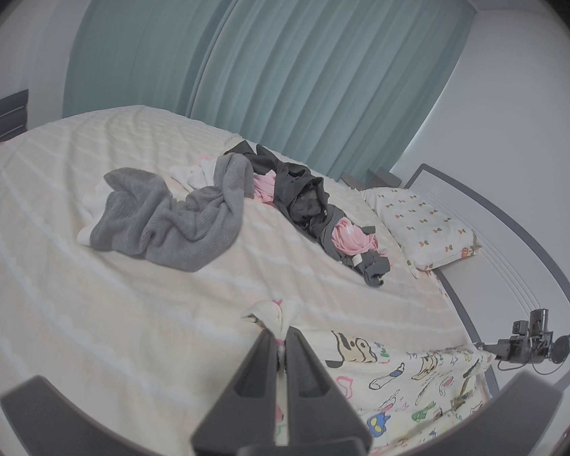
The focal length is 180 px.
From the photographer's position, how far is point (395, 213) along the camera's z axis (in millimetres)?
805

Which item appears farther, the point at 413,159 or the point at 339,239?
the point at 413,159

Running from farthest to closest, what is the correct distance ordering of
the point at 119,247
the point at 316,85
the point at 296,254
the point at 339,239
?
the point at 316,85
the point at 339,239
the point at 296,254
the point at 119,247

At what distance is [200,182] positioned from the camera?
12.94 inches

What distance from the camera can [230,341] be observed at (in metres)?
0.164

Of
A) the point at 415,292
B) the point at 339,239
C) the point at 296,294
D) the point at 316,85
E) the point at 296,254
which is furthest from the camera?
the point at 316,85

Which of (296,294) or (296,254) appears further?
(296,254)

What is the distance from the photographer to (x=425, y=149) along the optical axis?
105.6 cm

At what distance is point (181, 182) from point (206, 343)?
32.2 cm

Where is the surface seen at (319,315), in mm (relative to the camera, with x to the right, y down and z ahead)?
(53, 133, 246)

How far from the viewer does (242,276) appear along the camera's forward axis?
0.788ft

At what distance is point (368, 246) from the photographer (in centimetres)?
39.1

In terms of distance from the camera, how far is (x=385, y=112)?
44.58 inches

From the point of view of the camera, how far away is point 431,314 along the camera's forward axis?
0.396 m

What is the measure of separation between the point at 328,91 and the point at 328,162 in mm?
544

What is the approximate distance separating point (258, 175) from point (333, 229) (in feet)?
0.744

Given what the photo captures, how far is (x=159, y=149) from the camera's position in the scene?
17.02 inches

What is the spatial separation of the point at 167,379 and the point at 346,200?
2.901 ft

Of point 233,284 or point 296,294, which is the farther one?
point 296,294

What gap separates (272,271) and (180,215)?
0.527ft

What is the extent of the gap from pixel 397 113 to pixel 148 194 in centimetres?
166.6

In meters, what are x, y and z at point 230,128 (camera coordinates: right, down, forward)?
(-0.394, -0.740, 1.165)

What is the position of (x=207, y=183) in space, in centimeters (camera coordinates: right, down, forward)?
(-15.0, -8.8, 32.2)
